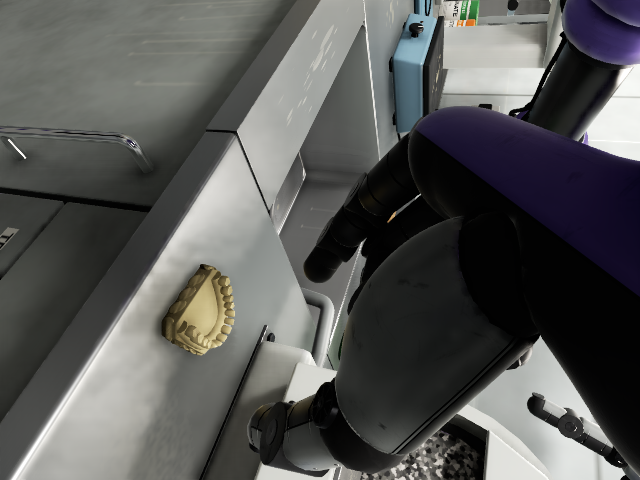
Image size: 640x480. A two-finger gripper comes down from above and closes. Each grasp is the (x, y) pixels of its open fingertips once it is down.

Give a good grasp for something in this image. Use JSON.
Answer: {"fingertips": [[183, 362], [211, 257]]}

